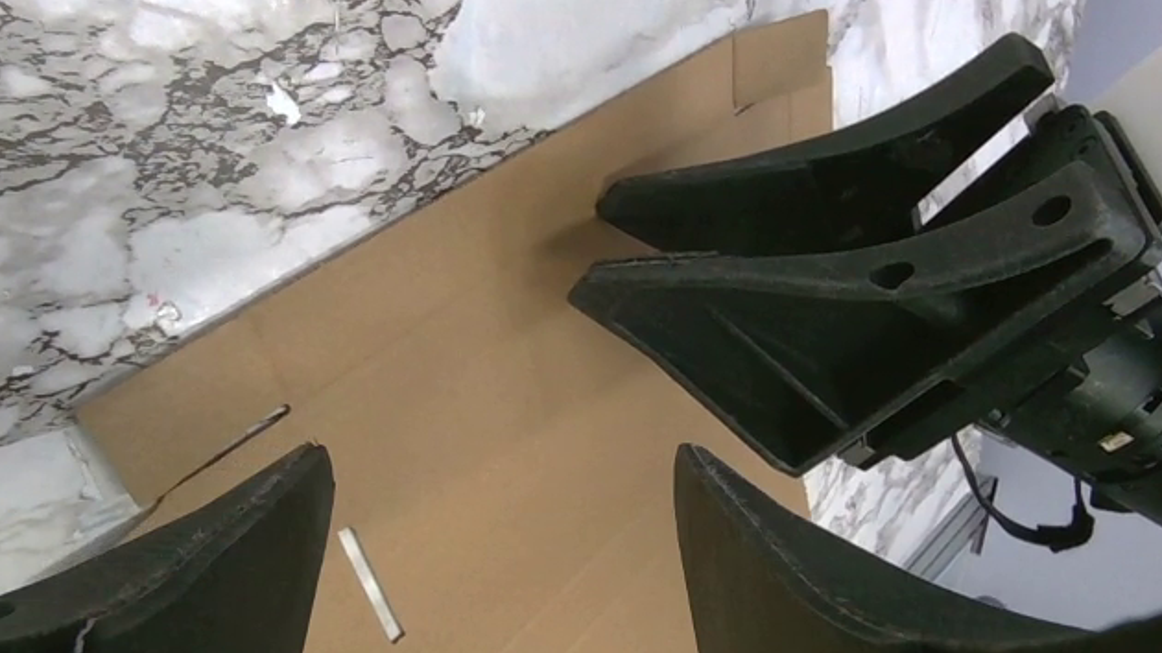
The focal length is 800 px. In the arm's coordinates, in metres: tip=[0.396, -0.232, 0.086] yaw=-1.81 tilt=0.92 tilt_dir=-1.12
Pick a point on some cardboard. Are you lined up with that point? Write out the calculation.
Cardboard: at (500, 425)
Going straight down, the gripper lands at: (306, 371)
Gap right in the image ≈ 0.064 m
Gap up in the image ≈ -0.035 m
Image right, in the arm's axes = (cos(yaw), sin(yaw)) = (cos(-1.81), sin(-1.81)) = (-0.237, -0.972)
Image up, in the arm's axes = (-sin(yaw), cos(yaw)) = (0.972, -0.237)
Move = gap right × image right + gap up × image up = 0.064 × (-0.237, -0.972) + (-0.035) × (0.972, -0.237) = (-0.049, -0.054) m
New position = tip + move = (0.396, -0.232) + (-0.049, -0.054) = (0.347, -0.286) m
Distance to move = √((-0.049)² + (-0.054)²) = 0.073 m
Lined up (within 0.02 m)? 0.073 ≥ 0.02, so no
